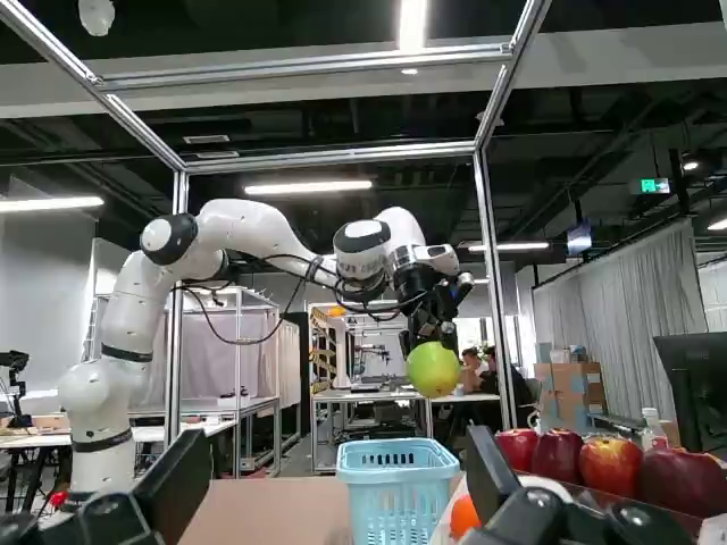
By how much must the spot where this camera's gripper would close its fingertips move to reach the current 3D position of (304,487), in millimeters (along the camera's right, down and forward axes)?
(-170, 581, 1148)

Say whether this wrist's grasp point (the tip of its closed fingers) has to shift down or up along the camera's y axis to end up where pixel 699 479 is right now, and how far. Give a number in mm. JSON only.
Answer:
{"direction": "down", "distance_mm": 148}

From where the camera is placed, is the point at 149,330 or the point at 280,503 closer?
the point at 149,330

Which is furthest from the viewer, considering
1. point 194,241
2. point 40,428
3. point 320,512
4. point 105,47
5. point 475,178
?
point 40,428

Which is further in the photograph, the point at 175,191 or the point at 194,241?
the point at 175,191

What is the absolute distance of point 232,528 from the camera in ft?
3.28

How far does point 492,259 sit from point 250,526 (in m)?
1.09

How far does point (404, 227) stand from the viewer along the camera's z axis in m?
0.82

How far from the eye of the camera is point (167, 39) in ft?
8.50

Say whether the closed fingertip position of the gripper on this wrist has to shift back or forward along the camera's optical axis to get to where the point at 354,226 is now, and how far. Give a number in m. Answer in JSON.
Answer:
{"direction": "forward", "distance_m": 0.642}

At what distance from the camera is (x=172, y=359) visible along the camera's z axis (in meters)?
1.54

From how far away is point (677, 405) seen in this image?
3.458 feet

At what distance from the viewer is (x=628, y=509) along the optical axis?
0.09m

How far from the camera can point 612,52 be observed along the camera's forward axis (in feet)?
8.76

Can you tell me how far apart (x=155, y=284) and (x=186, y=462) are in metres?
0.84

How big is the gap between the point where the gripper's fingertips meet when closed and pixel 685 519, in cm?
45.2

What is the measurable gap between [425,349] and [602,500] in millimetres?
305

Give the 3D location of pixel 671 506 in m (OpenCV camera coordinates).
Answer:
(0.307, 0.233, 0.438)

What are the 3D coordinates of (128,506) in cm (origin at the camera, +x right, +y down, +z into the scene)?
(-5.5, 5.4, 10.1)

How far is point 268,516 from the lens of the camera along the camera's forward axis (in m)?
1.07

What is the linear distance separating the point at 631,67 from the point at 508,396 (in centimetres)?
235.4

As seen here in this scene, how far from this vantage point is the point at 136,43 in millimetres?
2589

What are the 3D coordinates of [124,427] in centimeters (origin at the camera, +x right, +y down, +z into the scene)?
(-47.4, 30.2, 86.0)

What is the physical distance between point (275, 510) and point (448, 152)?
1.29 meters

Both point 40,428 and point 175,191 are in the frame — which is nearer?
point 175,191

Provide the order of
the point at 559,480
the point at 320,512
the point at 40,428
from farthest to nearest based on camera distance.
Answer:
the point at 40,428 > the point at 320,512 > the point at 559,480

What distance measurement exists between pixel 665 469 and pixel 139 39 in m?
3.13
